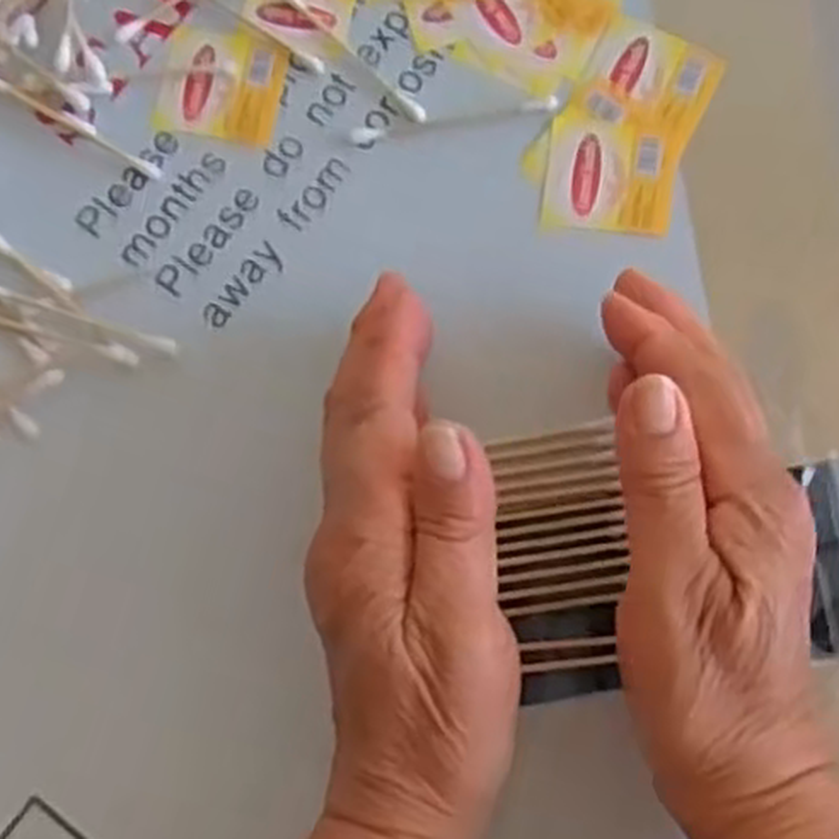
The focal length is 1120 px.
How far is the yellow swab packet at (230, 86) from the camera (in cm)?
39.3
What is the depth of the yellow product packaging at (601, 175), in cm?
38.1
